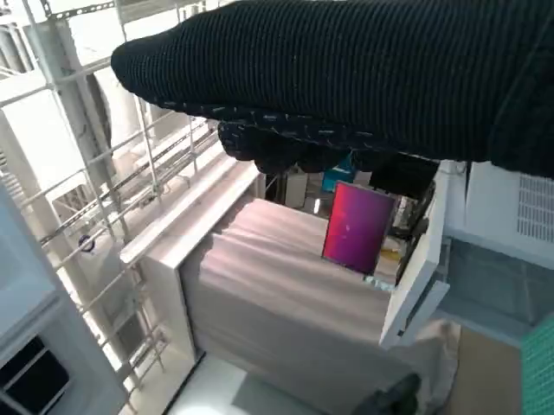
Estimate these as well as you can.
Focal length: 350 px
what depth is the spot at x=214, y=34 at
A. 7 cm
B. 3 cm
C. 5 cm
A
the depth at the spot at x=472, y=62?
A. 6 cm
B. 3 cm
A
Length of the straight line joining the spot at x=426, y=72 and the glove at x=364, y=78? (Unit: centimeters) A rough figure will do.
1 cm.
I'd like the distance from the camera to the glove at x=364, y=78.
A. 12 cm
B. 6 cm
B
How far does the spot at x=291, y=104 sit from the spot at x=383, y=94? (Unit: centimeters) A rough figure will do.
2 cm.
